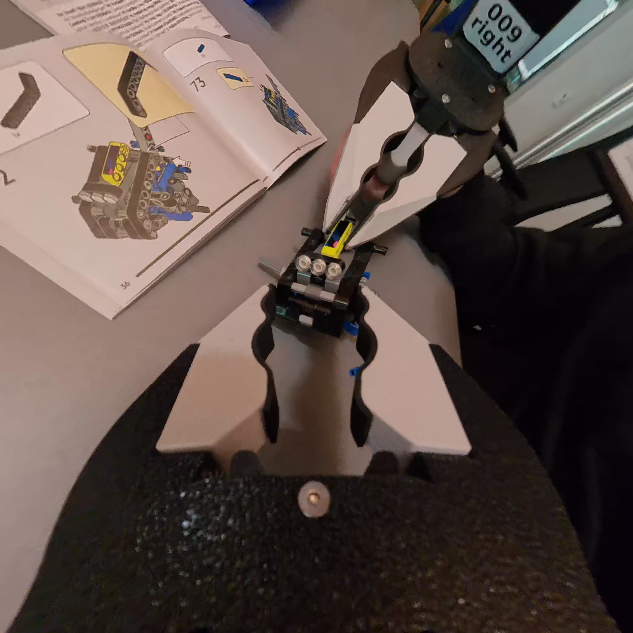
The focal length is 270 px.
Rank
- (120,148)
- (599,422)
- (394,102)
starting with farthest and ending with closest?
(599,422) → (394,102) → (120,148)

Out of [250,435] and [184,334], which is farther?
[184,334]

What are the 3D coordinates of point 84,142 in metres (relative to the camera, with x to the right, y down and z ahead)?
(-0.106, -0.080, 0.122)

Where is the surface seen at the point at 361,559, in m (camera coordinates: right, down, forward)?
(0.007, 0.039, 0.043)

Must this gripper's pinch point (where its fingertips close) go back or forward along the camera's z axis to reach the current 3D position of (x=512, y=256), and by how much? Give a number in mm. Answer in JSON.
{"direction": "forward", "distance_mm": 186}

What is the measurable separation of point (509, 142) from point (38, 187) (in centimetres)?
169.4

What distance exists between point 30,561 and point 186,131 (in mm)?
196

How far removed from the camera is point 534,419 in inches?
10.37

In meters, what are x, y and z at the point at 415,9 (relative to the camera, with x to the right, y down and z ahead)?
(0.420, -1.302, 1.127)

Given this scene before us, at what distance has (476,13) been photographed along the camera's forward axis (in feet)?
0.52

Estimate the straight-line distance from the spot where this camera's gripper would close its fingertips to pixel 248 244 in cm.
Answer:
5.9

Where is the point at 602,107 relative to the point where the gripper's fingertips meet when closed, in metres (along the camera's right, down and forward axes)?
(2.760, -1.998, 2.410)

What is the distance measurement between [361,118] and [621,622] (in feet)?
1.24

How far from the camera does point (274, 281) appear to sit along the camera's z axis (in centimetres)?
17.6

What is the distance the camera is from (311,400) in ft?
0.54

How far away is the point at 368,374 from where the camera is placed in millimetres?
82

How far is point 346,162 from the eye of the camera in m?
0.15

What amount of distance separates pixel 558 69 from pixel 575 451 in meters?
4.25

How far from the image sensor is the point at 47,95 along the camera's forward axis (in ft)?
0.38

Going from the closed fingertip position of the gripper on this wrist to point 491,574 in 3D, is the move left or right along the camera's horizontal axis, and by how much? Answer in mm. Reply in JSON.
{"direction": "right", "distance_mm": 27}

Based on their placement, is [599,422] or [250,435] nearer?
[250,435]

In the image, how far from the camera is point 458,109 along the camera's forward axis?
169 millimetres

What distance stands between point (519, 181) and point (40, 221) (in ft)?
3.85

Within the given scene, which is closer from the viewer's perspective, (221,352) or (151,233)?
(221,352)

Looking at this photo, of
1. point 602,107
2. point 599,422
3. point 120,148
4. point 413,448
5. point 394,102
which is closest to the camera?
point 413,448

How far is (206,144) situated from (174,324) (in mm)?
110

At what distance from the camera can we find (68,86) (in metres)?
0.12
